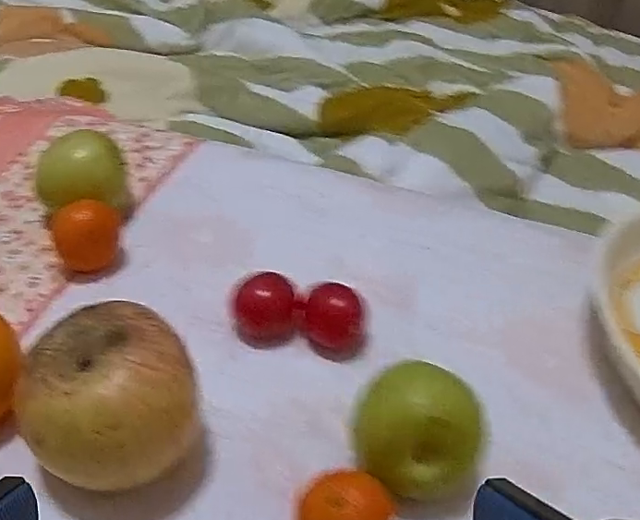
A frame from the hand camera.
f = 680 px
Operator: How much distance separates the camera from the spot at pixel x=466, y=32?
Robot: 1.099 metres
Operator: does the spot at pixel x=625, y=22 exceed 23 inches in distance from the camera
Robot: yes
